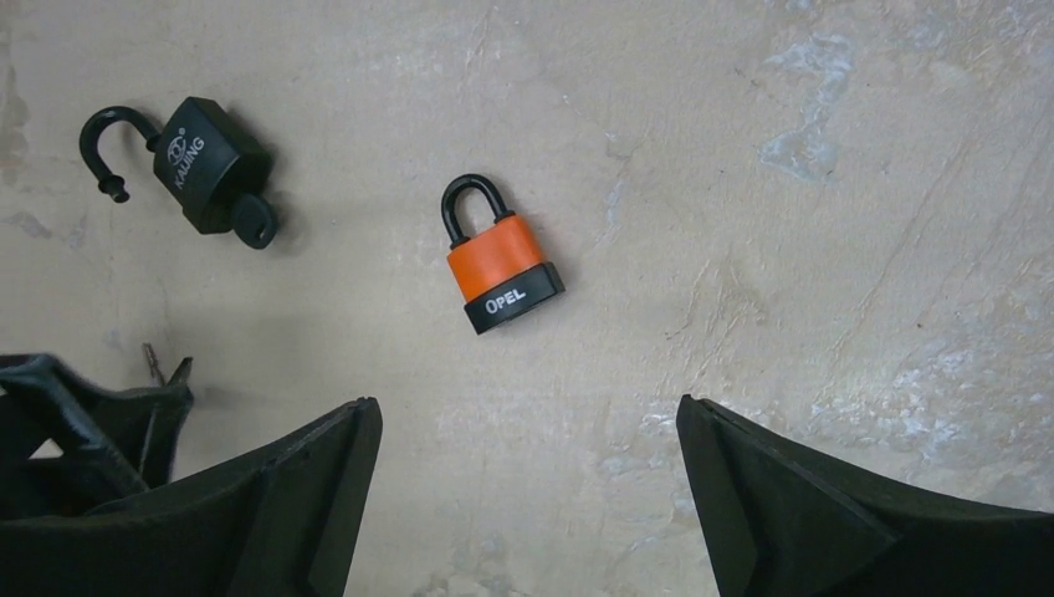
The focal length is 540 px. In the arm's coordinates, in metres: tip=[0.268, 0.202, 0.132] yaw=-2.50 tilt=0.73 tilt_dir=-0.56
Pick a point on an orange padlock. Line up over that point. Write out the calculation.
Orange padlock: at (506, 276)
Going straight down, the gripper lands at: (607, 327)
Offset right in the image ~ -0.042 m
Offset up in the image ~ 0.025 m
Image right, in the arm's axes = (cos(yaw), sin(yaw)) = (cos(-2.50), sin(-2.50)) = (-0.801, -0.598)
Image up, in the arm's axes = (-sin(yaw), cos(yaw)) = (0.598, -0.801)
Move = offset right * image right + offset up * image up = -0.042 * (-0.801, -0.598) + 0.025 * (0.598, -0.801) = (0.049, 0.005) m
Goal = tip + move = (0.268, 0.202) + (0.049, 0.005) = (0.317, 0.207) m
Distance to move = sqrt(0.049**2 + 0.005**2) = 0.049 m
Lined up already (within 0.02 m)? 0.049 >= 0.02, so no
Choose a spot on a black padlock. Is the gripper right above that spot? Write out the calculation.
Black padlock: at (214, 162)
Going straight down, the gripper lands at: (607, 327)
Offset right in the image ~ -0.194 m
Offset up in the image ~ 0.080 m
Image right, in the arm's axes = (cos(yaw), sin(yaw)) = (cos(-2.50), sin(-2.50)) = (-0.801, -0.598)
Image up, in the arm's axes = (-sin(yaw), cos(yaw)) = (0.598, -0.801)
Move = offset right * image right + offset up * image up = -0.194 * (-0.801, -0.598) + 0.080 * (0.598, -0.801) = (0.203, 0.052) m
Goal = tip + move = (0.268, 0.202) + (0.203, 0.052) = (0.471, 0.254) m
Distance to move = sqrt(0.203**2 + 0.052**2) = 0.210 m
Lined up (within 0.02 m)? 0.210 >= 0.02, so no
